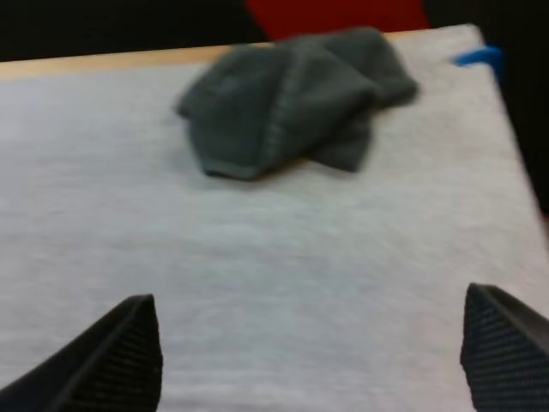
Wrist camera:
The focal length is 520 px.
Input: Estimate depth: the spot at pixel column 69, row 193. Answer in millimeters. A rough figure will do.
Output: 570 mm.
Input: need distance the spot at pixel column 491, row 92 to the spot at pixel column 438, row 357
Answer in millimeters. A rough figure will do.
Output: The distance is about 326 mm.
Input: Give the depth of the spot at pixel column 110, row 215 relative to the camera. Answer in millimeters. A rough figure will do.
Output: The depth is 541 mm.
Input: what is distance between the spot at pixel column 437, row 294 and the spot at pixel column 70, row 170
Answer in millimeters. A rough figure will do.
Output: 416 mm
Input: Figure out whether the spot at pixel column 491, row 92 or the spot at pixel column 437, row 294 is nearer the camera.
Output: Should be the spot at pixel column 437, row 294.
